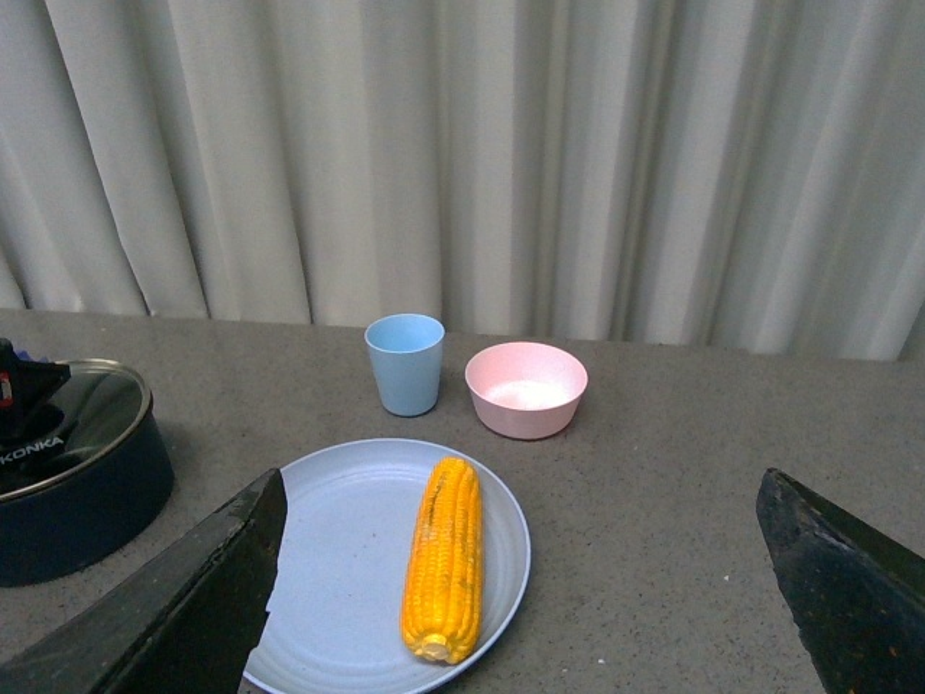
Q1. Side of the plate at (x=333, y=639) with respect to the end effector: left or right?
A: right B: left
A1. B

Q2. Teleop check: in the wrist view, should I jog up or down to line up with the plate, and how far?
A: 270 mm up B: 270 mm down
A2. B

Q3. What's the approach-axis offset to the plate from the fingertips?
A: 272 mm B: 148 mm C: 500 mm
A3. B

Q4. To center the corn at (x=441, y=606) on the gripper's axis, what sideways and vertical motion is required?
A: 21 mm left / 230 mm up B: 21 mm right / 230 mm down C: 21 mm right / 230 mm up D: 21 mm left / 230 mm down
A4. D

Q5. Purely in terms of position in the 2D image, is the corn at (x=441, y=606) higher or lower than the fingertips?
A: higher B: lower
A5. B

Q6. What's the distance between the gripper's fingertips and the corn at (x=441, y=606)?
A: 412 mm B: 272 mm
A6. B

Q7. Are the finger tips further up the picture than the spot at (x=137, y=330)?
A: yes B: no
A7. B

